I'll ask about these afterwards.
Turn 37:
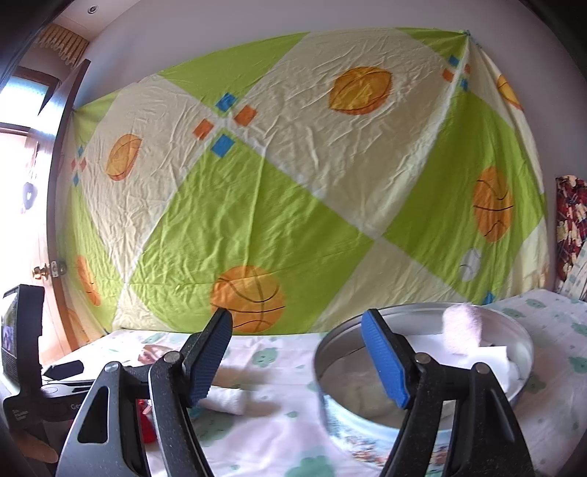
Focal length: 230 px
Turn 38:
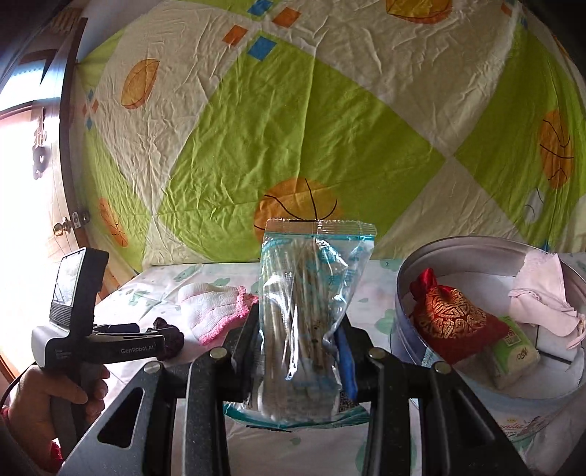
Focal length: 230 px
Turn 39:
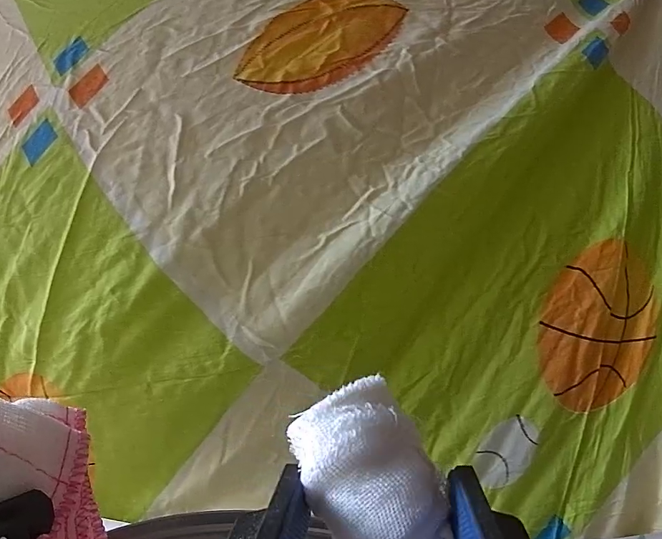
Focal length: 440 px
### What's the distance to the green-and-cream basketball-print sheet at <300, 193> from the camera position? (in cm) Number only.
35.6

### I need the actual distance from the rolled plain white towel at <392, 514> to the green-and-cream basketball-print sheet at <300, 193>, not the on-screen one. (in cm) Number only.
29.3

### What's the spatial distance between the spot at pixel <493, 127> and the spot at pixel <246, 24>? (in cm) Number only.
24.7

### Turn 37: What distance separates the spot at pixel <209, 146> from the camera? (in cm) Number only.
37.4

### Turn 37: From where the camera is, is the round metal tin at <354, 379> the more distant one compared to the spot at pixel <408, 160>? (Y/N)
N

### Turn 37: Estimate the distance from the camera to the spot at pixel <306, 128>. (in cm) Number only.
35.5

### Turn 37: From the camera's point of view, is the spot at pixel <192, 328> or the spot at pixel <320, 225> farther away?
spot at pixel <192, 328>

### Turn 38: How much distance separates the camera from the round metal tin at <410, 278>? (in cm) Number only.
24.1

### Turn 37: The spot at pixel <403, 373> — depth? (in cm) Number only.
6.5

